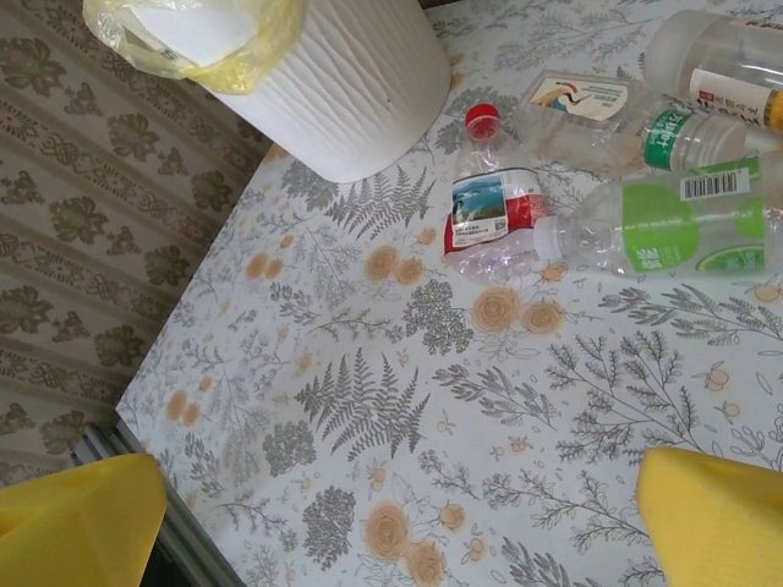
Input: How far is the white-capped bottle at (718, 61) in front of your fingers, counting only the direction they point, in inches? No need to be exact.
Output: 11
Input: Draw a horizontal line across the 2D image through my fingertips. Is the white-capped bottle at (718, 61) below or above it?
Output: above
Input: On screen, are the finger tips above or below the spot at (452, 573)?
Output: above
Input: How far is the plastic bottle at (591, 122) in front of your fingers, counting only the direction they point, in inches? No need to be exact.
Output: 12
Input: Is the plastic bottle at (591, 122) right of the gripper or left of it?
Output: right
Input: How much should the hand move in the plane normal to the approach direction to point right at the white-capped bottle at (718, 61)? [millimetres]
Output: 220 right; 79 up
